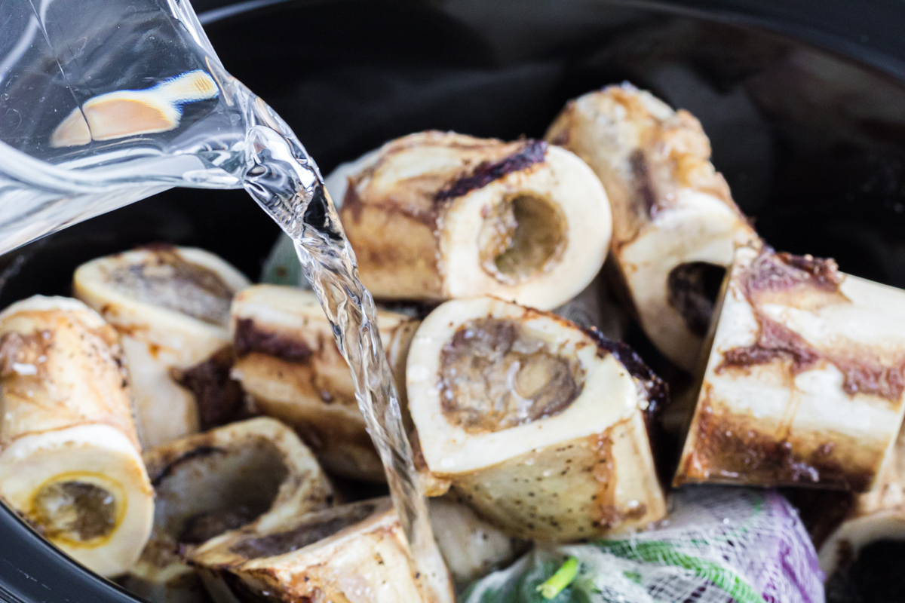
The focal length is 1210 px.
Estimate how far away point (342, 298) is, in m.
0.252
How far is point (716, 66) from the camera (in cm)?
30.2
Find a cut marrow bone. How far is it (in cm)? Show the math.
Pixel: (658, 209)
Edges: (615, 87), (696, 361)
Span in the image = sqrt((696 - 615)**2 + (361 - 87)**2) = 286 px
Actual span ~ 6.5 cm
Depth = focal length * actual span / span in the image = 1210 * 6.5 / 286 = 27.5 cm
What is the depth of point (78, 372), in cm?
25.0
